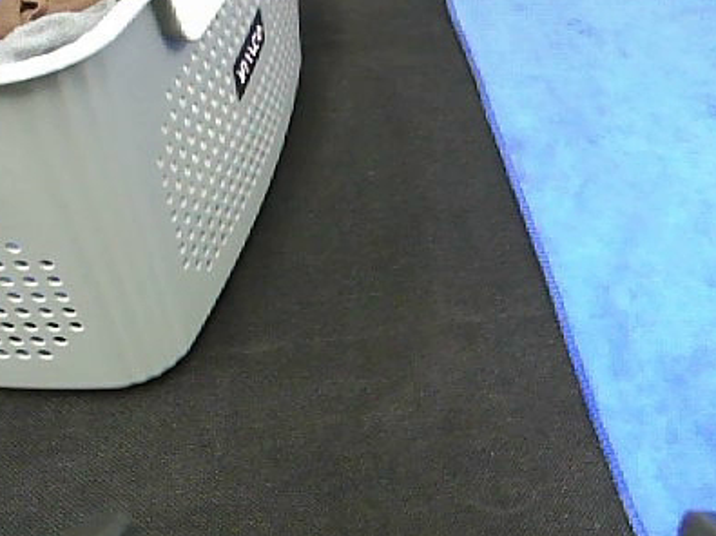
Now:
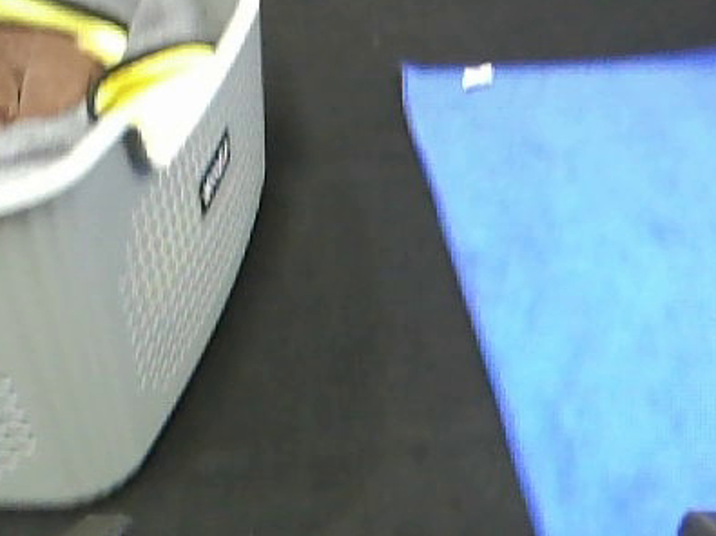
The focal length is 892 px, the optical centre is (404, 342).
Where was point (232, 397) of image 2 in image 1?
[277, 284]
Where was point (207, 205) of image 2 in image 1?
[243, 86]
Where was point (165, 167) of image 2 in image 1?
[198, 40]
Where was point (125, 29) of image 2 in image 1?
out of view
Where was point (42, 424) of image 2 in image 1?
[89, 302]
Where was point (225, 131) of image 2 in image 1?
[258, 11]
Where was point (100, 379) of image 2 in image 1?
[144, 256]
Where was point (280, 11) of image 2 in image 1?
out of view
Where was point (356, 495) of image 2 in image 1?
[404, 376]
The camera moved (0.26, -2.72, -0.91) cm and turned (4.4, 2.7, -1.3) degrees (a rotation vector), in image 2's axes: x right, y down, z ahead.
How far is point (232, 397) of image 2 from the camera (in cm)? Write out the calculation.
Same point in image 1: (277, 284)
Lens distortion: small
Without the rotation = (277, 284) rotated by (-4.4, -2.7, 1.3) degrees = (235, 349)
Parallax in y = 349 - 397 = -48 px
Pixels from centre = 349 - 342 = 7 px
Depth = (focal length × move down - pixels from centre × move ahead) / parallax = (892 × (-2.72) - 7 × (-0.91)) / (-48) = (-2426.24 - (-6.37)) / (-48) = -2419.87 / (-48) = 50.4 cm
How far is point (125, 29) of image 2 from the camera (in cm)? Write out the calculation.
Same point in image 1: out of view, so can't triangulate
Depth ≈ 62.3 cm
